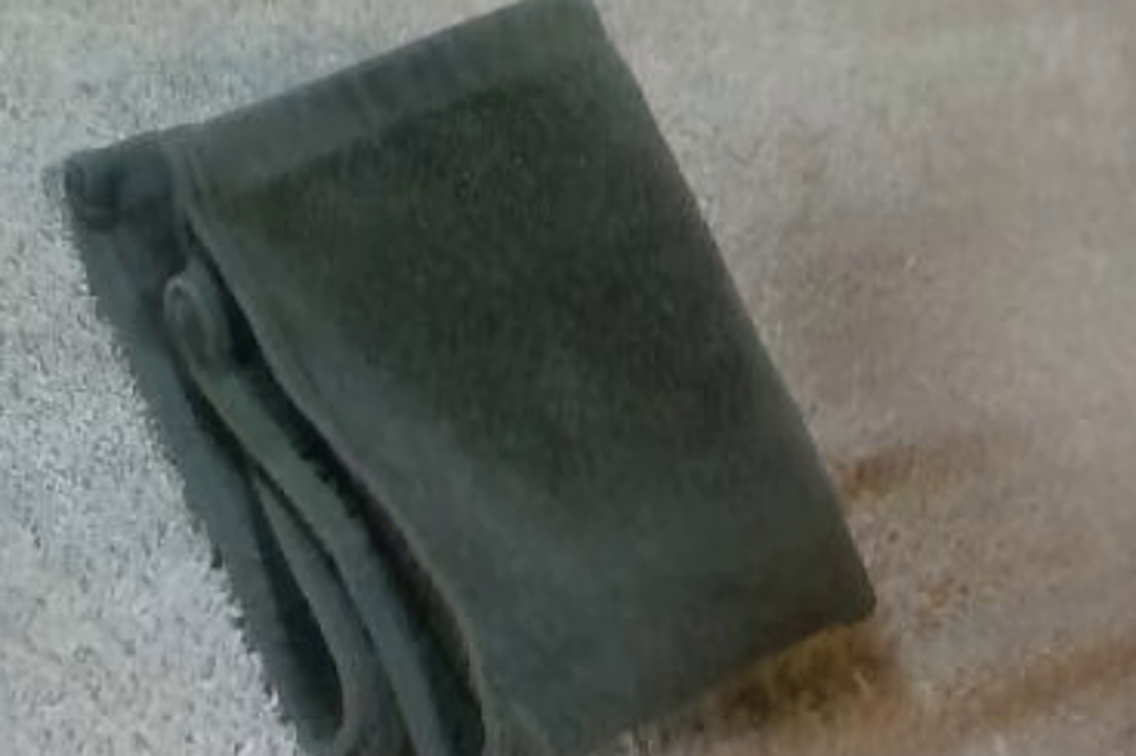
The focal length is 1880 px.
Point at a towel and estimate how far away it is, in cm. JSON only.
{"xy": [510, 492], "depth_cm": 33.6}
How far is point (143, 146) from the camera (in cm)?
32.8
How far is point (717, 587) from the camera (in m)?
0.35
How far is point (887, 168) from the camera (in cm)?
44.4
